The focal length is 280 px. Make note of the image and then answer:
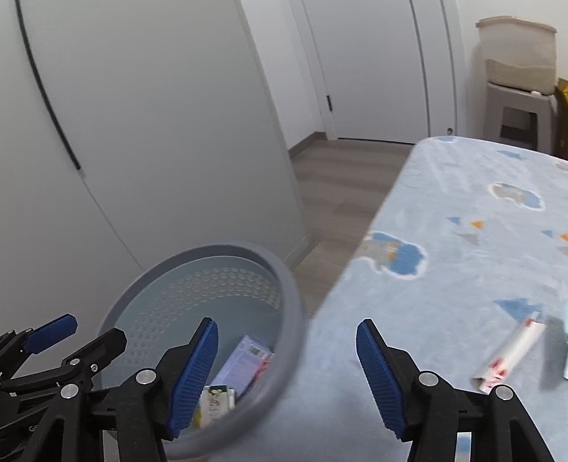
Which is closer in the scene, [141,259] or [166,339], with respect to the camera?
[166,339]

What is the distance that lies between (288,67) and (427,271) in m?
1.551

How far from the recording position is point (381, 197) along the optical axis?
3.731 ft

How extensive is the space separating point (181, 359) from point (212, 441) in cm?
12.8

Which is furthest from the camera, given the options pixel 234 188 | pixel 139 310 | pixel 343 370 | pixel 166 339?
pixel 234 188

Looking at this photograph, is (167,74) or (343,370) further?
(167,74)

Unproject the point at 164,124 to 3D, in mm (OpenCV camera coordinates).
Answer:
(-244, -221, 503)

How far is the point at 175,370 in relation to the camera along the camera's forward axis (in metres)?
0.077

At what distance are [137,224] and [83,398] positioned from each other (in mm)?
515

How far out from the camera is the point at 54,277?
383 mm

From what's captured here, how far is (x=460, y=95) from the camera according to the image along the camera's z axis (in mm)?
1058

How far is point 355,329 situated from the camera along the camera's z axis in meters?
0.217

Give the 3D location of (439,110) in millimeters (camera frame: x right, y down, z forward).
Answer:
(804, -649, 1193)

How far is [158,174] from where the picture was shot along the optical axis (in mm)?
522

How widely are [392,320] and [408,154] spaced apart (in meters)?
1.410

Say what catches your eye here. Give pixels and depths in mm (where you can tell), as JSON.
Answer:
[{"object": "bed", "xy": [491, 267], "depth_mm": 217}, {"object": "plastic tub", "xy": [518, 55]}, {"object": "thin red-and-white sachet", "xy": [511, 353], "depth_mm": 138}]

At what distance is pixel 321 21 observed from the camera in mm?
1246

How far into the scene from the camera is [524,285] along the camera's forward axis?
0.613 feet
